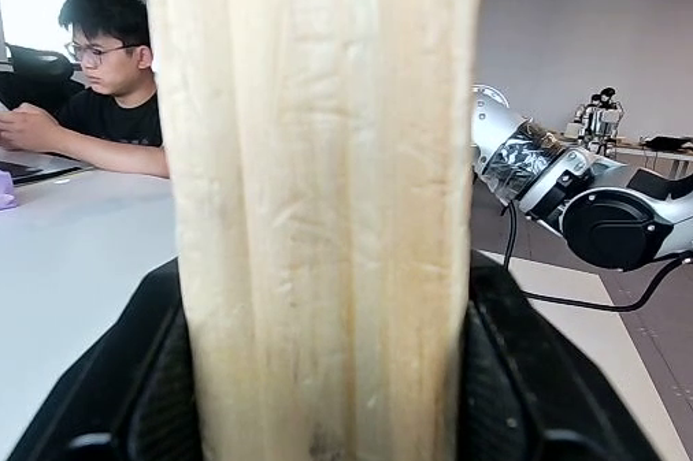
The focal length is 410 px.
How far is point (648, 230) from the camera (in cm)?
30.7
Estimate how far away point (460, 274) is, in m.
0.06
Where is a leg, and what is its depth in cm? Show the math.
Position in the image: (315, 197)
Edges: (174, 195), (470, 195)
Apparent size = 470 - 174 = 296 px
Actual size ≈ 4.3 cm
Depth = focal length · actual size / apparent size = 410 · 4.3 / 296 = 6.0 cm
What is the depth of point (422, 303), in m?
0.06
